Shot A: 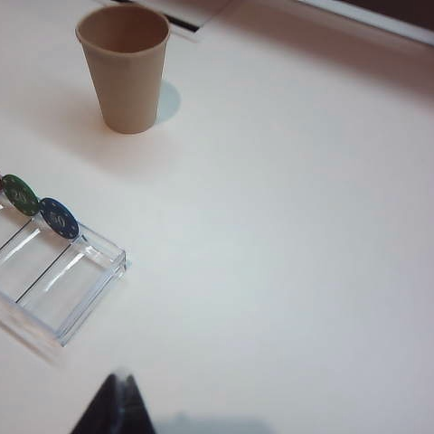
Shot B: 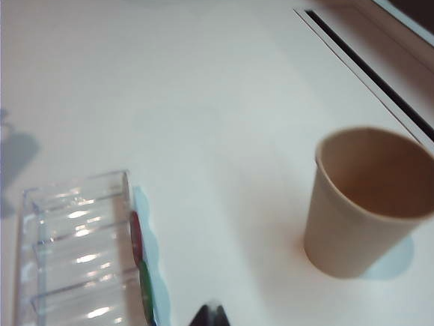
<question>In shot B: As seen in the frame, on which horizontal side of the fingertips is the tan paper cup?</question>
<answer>right</answer>
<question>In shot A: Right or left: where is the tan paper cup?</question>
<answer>left</answer>
